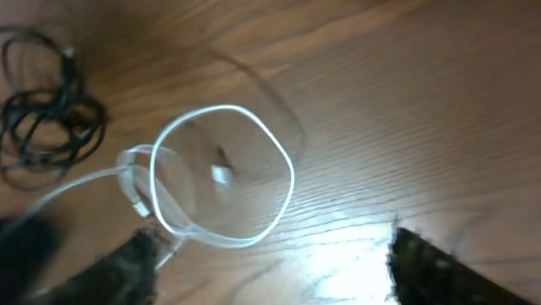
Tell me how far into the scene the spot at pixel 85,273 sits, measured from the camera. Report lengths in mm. 67 millimetres
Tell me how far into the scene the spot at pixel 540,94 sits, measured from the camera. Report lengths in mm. 229 millimetres
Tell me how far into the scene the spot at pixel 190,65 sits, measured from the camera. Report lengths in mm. 281 millimetres
